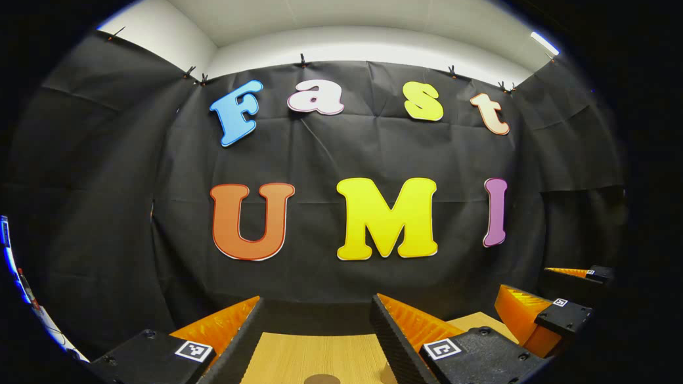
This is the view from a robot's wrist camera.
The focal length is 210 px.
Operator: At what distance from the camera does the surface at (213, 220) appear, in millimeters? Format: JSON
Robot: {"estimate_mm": 611}
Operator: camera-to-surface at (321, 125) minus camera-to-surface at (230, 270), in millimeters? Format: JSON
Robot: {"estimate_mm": 131}
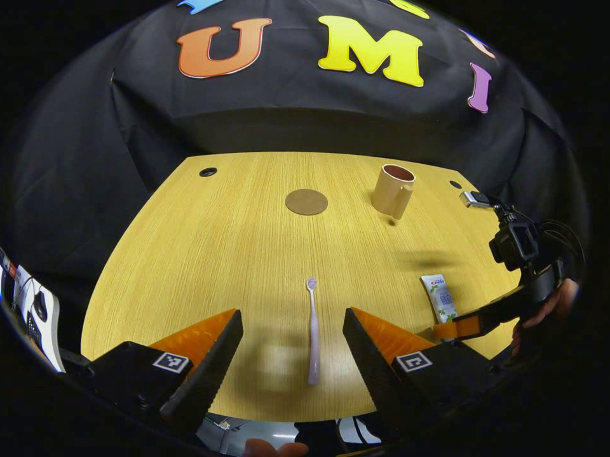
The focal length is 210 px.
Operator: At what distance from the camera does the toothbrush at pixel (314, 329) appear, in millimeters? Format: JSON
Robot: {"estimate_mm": 218}
